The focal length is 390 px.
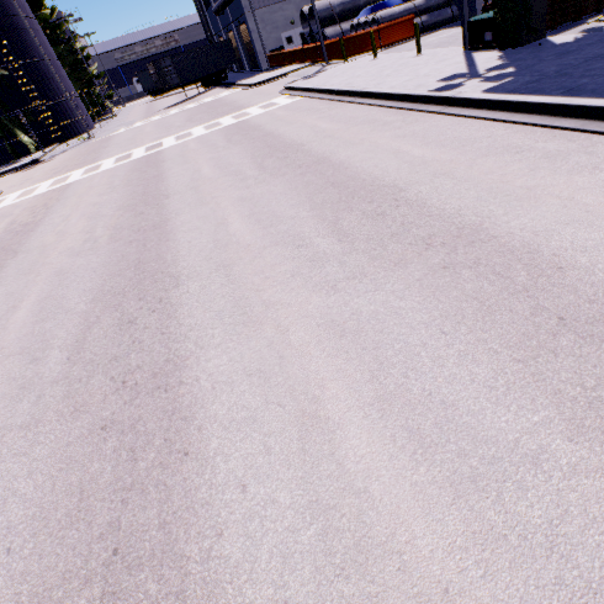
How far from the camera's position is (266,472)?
9.56 ft

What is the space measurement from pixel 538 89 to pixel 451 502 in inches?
332

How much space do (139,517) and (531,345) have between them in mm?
3209

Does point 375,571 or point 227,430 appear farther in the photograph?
point 227,430

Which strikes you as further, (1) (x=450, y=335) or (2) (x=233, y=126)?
(2) (x=233, y=126)

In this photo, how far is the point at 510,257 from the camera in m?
4.02

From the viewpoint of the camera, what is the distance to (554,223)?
4.26m

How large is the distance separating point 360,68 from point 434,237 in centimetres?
1678

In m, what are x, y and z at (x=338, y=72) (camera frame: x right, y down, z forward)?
(1.85, -11.60, 19.26)

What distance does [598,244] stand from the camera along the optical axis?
12.4 feet

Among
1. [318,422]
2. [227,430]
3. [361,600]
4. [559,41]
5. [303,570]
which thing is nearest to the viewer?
[361,600]

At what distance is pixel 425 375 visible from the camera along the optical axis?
3162mm

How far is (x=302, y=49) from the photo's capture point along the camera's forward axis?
96.0ft

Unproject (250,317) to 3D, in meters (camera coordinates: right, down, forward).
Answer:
(-0.58, 0.17, 4.56)

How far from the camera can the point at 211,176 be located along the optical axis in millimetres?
10365

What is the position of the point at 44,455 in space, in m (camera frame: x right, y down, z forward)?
(-2.34, 1.39, 3.76)

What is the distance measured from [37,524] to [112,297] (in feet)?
11.5

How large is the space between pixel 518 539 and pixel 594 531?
0.38 metres

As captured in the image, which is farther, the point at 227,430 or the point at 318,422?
the point at 227,430

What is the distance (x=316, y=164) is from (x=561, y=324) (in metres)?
6.59

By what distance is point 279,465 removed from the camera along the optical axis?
2.93 m

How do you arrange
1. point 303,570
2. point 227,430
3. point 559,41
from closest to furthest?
1. point 303,570
2. point 227,430
3. point 559,41

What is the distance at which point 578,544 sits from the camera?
6.66 feet
